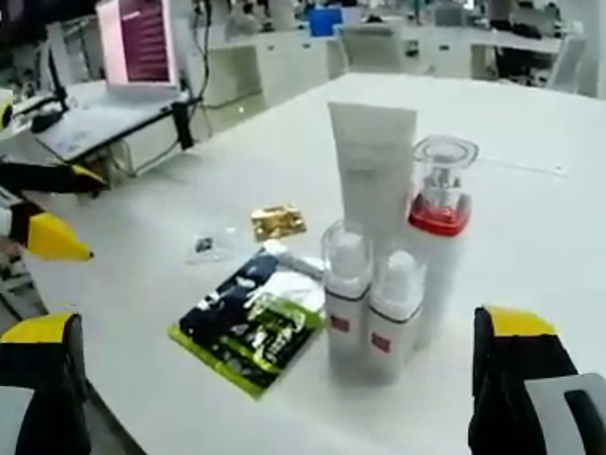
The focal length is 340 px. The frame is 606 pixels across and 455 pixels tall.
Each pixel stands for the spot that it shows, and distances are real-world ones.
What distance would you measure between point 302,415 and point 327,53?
102.13 inches

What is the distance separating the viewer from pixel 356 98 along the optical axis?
0.876 m

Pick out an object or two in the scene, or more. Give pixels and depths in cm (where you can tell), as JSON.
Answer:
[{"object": "tall white tube", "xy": [374, 173], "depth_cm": 21.9}, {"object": "white table", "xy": [603, 261]}]

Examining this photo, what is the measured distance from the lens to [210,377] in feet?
0.863

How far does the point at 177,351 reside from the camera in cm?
28.5

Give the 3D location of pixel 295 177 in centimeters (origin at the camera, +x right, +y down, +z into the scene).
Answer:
(-1.2, -8.1, 54.1)

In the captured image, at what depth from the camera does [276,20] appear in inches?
147.38

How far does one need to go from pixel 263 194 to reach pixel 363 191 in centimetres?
29.6

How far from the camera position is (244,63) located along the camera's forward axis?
3.379 m

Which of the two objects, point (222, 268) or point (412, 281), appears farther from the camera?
point (222, 268)

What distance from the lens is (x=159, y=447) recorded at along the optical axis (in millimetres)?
205

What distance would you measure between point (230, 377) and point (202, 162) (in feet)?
1.544

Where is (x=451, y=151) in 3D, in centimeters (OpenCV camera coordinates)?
(9.0, -4.2, 18.7)

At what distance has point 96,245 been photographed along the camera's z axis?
0.431 metres

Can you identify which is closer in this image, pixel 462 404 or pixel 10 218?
pixel 10 218

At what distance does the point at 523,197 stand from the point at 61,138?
770 millimetres

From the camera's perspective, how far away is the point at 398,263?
18.7cm

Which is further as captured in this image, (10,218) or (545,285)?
(545,285)
